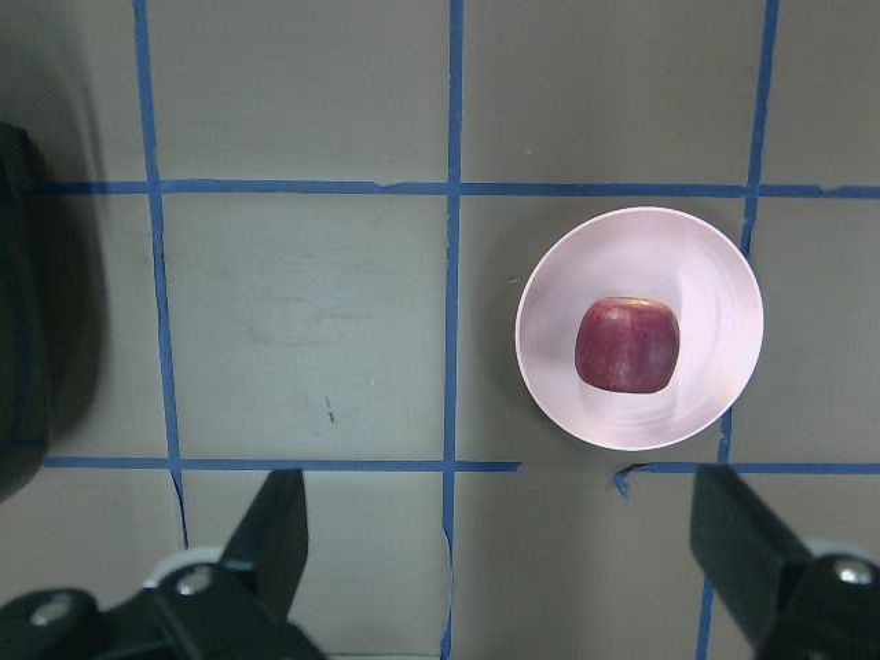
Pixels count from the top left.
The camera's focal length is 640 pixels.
With the gripper at the image centre, which of its sides is less likely to bump the apple, left or right?
Left
If the robot kept only the right half of the image, would the apple still be visible?
Yes
